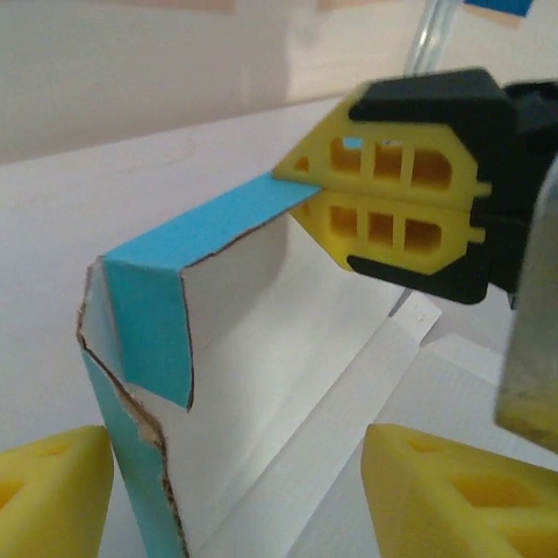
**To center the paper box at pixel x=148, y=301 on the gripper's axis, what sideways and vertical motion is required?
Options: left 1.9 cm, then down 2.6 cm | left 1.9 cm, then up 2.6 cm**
left 1.9 cm, then up 2.6 cm

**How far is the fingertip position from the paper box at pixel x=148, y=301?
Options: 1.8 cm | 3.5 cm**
3.5 cm

